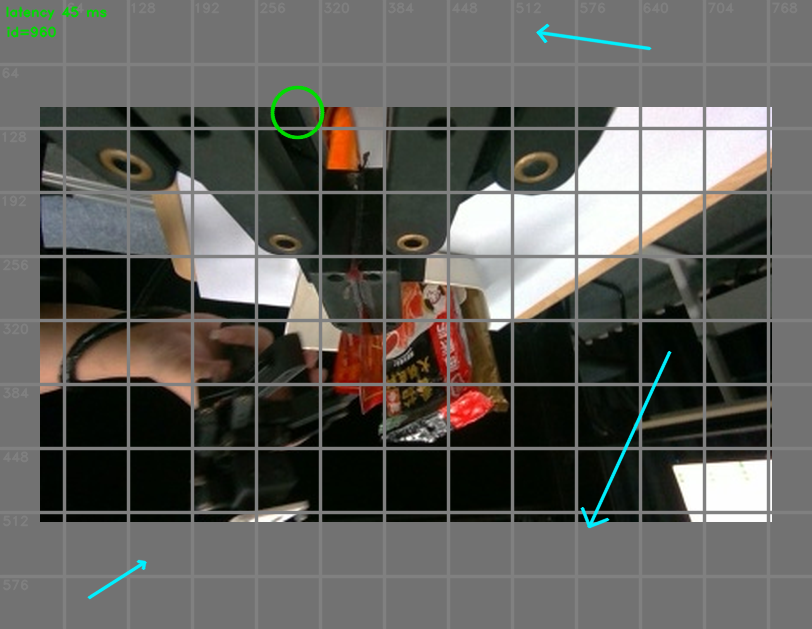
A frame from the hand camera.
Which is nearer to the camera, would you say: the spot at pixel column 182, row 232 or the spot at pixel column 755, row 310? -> The spot at pixel column 182, row 232
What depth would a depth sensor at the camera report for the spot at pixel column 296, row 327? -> 0.48 metres
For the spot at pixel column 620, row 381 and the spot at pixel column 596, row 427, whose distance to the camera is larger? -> The spot at pixel column 620, row 381
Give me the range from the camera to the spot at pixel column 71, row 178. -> 1.17 metres
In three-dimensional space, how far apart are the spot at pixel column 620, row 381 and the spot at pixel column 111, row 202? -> 2.59 metres
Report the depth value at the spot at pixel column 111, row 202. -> 1.26 metres
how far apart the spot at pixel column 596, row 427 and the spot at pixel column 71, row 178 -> 2.07 metres
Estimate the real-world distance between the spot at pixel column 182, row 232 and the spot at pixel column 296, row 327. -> 0.17 metres
